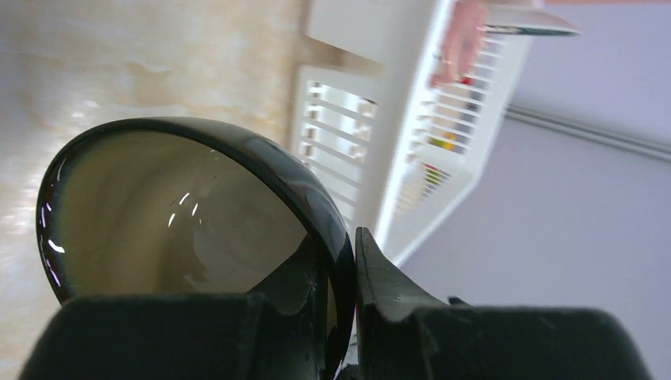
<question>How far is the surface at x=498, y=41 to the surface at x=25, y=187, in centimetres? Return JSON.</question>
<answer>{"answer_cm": 60.7}</answer>
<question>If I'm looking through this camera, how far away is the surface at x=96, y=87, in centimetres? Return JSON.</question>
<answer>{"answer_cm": 20.8}</answer>
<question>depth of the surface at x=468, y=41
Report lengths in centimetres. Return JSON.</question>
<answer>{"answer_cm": 35.0}</answer>
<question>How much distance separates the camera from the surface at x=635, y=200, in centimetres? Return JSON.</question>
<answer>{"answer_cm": 80.0}</answer>
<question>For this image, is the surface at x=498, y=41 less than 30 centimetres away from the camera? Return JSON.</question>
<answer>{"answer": false}</answer>
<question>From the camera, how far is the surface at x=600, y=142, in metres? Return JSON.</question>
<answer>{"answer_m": 0.859}</answer>
